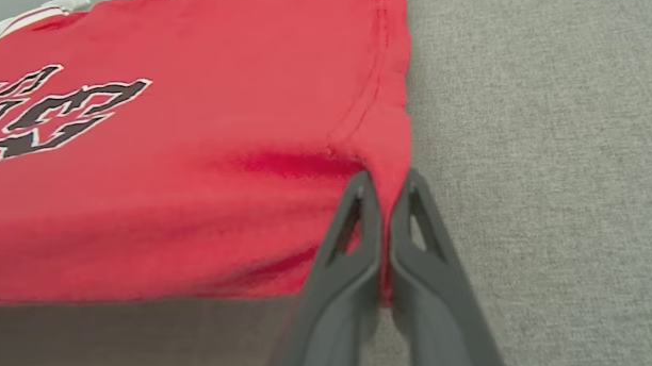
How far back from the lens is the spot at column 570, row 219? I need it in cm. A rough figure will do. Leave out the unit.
18
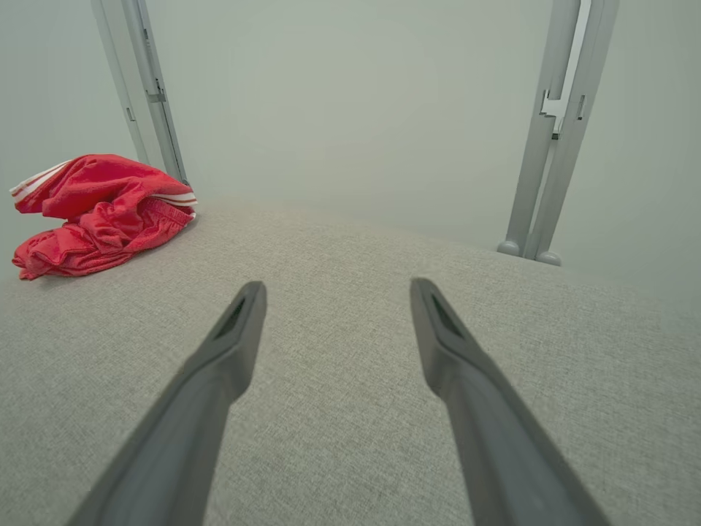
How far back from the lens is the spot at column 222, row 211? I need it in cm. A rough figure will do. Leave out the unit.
55
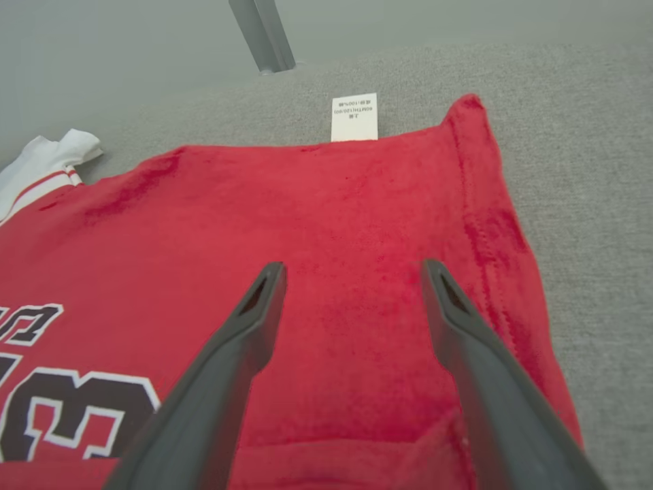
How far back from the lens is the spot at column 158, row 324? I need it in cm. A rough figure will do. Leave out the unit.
16
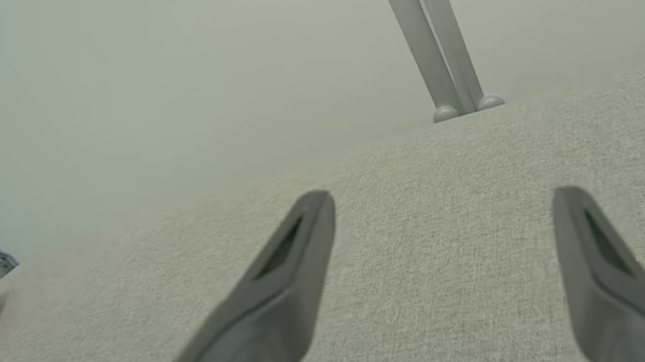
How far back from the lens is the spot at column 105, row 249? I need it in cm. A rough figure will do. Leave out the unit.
58
